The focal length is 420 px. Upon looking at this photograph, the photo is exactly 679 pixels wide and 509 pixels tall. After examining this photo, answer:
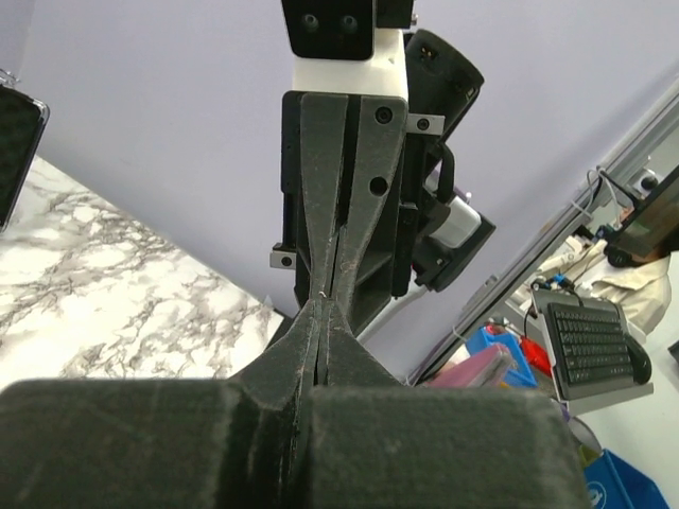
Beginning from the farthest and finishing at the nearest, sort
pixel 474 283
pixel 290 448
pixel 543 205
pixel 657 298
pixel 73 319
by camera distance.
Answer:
pixel 657 298 > pixel 474 283 > pixel 543 205 > pixel 73 319 > pixel 290 448

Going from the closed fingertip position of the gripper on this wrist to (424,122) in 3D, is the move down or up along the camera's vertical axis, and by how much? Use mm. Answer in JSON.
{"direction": "up", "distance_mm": 86}

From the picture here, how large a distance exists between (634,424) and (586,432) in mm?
253

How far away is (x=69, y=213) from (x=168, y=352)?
349 millimetres

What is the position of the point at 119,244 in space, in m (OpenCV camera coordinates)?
(-0.424, -0.029, 0.785)

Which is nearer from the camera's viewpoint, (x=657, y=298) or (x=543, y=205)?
(x=543, y=205)

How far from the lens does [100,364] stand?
0.581m

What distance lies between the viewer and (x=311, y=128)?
189mm

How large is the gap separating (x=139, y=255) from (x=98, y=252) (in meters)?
0.073

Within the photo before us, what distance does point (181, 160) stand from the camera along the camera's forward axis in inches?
33.52

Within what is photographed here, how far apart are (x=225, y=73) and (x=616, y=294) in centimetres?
141.4

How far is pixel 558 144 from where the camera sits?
712 mm

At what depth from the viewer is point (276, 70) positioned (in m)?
0.752

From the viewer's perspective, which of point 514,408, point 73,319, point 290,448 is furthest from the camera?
point 73,319

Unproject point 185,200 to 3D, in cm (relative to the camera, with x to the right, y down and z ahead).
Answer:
(-33.6, -12.5, 88.5)

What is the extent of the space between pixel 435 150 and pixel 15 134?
23.86 inches

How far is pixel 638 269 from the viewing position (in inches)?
55.29

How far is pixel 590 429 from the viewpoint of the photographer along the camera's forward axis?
248.2 cm

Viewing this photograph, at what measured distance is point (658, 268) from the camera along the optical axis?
138.8 cm

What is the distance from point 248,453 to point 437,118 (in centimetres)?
18.9

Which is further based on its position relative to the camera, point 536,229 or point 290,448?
point 536,229

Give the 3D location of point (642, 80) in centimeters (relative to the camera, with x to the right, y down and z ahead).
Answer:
(47.8, -28.6, 65.5)

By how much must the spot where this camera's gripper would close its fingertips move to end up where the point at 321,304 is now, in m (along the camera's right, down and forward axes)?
(-0.001, -0.002, 0.006)

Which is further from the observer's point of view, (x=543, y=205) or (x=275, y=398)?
(x=543, y=205)

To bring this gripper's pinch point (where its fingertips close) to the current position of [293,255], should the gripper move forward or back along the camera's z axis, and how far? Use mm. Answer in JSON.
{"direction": "forward", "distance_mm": 84}

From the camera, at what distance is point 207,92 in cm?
78.9

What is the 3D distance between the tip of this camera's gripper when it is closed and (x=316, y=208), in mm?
52
